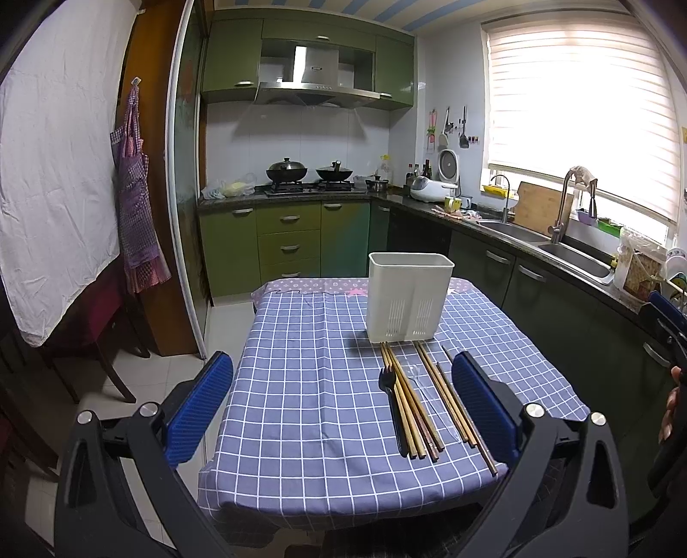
### Could you estimate how far point (x=322, y=175) is from the camera in m? Just the number.
2.04

### Is point (x=423, y=409) at a shallower depth than point (x=175, y=355)? True or false?
True.

### Of point (x=186, y=290) and point (x=320, y=329), which has the smaller depth?
point (x=320, y=329)

### Report the depth value at point (x=503, y=114). Give it in m. Just the number.
1.28

